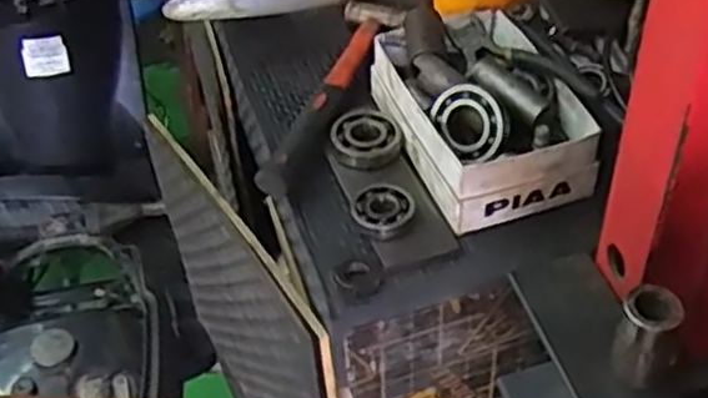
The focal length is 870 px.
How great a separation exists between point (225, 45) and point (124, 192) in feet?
2.89

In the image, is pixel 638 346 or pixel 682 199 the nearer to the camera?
pixel 638 346

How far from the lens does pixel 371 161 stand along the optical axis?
0.81 m

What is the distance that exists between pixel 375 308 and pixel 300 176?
0.563 feet

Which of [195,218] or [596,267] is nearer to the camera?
[596,267]

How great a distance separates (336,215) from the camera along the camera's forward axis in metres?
0.81

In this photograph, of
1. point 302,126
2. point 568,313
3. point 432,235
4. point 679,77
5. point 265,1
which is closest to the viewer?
point 679,77

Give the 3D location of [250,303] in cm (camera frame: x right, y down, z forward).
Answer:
(-10.3, 10.4, 88.1)

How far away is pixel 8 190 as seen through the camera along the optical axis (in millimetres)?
1735

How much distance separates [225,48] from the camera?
3.335ft

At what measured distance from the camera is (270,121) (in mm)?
881

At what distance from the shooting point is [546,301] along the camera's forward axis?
20.30 inches

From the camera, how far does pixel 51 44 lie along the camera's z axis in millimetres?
1649

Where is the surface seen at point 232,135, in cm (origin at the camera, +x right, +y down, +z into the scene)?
(-14.4, -7.7, 103.8)

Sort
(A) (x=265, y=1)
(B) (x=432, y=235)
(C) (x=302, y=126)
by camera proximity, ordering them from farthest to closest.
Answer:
(A) (x=265, y=1) → (C) (x=302, y=126) → (B) (x=432, y=235)

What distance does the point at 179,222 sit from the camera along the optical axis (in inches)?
39.69

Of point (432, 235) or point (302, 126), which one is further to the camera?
point (302, 126)

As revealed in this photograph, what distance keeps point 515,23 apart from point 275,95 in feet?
0.84

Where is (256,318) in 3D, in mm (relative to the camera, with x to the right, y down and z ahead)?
(-97, 118, 878)

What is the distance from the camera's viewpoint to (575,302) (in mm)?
519

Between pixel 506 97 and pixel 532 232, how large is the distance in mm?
122

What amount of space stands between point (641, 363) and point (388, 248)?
12.15 inches

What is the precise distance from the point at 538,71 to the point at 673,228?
0.28 m
